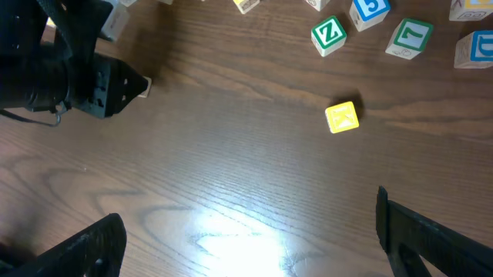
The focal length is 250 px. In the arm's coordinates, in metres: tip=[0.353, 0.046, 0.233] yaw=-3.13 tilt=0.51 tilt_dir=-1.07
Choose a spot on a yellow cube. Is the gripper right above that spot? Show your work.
Yellow cube: pixel (341, 112)
Where the gripper would land: (292, 167)
Error right in the picture ≈ 0.059 m
Error up in the picture ≈ 0.067 m
Picture right, in the arm's axes = (cos(yaw), sin(yaw)) = (cos(-3.13), sin(-3.13)) = (-1.000, -0.012)
Picture up, in the arm's axes = (-sin(yaw), cos(yaw)) = (0.012, -1.000)
Move = error right · picture right + error up · picture up = 0.059 · (-1.000, -0.012) + 0.067 · (0.012, -1.000) = (-0.058, -0.068) m
New position = tip + move = (0.353, 0.046) + (-0.058, -0.068) = (0.295, -0.022) m
Length of the move = √((-0.058)² + (-0.068)²) = 0.089 m
Lined up (within 0.02 m)? 0.089 ≥ 0.02, so no
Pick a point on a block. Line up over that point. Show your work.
Block: pixel (413, 31)
Where the gripper would land: (292, 167)
Error right in the picture ≈ 0.130 m
Error up in the picture ≈ 0.151 m
Picture right, in the arm's axes = (cos(yaw), sin(yaw)) = (cos(-3.13), sin(-3.13)) = (-1.000, -0.012)
Picture up, in the arm's axes = (-sin(yaw), cos(yaw)) = (0.012, -1.000)
Move = error right · picture right + error up · picture up = 0.130 · (-1.000, -0.012) + 0.151 · (0.012, -1.000) = (-0.128, -0.153) m
New position = tip + move = (0.353, 0.046) + (-0.128, -0.153) = (0.225, -0.107) m
Length of the move = √((-0.128)² + (-0.153)²) = 0.199 m
Already lined up (within 0.02 m)? 0.199 ≥ 0.02, so no
